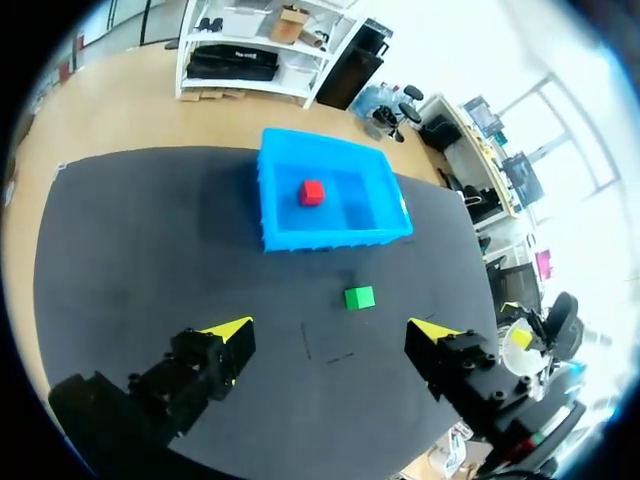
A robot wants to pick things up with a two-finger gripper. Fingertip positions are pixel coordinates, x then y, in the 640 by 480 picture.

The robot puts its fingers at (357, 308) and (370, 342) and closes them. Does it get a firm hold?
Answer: No

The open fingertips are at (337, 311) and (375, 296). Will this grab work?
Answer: Yes

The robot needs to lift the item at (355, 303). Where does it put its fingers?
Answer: [[355, 286], [359, 312]]

